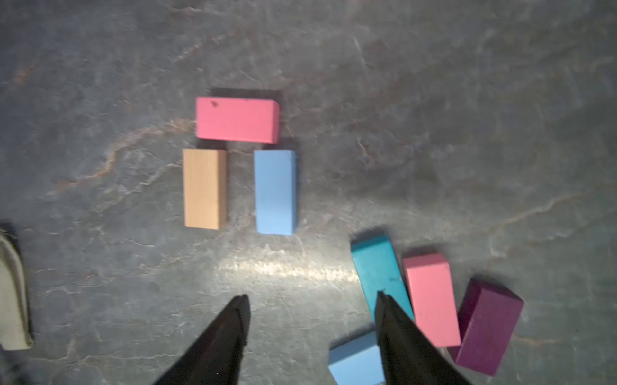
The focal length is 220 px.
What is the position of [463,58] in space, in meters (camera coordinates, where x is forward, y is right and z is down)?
(0.149, 0.106, -0.083)

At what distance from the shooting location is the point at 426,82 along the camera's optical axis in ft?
0.51

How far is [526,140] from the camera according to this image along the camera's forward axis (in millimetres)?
149

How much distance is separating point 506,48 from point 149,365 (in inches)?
15.66

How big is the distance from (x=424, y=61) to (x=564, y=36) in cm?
8.6

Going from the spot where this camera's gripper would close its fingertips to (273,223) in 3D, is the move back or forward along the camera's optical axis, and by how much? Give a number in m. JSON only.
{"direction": "forward", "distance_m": 0.072}

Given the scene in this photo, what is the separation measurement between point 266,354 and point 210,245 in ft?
0.35

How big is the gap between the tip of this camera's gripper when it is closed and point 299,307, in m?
0.10

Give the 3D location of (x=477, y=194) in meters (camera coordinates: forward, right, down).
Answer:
(0.158, 0.123, 0.004)

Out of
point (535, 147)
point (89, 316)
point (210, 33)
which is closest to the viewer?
point (535, 147)

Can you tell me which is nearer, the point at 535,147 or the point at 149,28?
the point at 535,147

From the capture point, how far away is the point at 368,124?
0.534ft

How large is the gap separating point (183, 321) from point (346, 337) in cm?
15.4

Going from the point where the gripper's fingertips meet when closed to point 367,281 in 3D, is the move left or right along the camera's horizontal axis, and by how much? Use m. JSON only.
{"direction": "right", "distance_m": 0.043}

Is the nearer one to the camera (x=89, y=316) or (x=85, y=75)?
(x=85, y=75)

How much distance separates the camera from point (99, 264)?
0.21m

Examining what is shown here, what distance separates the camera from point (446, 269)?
15.2 cm

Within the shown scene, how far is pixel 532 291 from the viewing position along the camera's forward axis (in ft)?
0.53

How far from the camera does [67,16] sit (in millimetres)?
187

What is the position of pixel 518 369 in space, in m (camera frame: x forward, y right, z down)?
(0.169, 0.163, 0.133)

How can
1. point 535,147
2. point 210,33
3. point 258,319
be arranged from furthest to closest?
point 258,319 > point 210,33 > point 535,147

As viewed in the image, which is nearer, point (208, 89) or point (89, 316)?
point (208, 89)

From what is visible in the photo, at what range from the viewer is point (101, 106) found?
0.19 meters

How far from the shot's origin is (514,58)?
0.14 metres

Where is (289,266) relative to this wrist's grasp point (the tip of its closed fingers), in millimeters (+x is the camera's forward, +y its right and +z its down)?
(91, -17, 12)

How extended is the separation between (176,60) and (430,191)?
0.23 metres

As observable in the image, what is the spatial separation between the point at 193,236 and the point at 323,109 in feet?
0.50
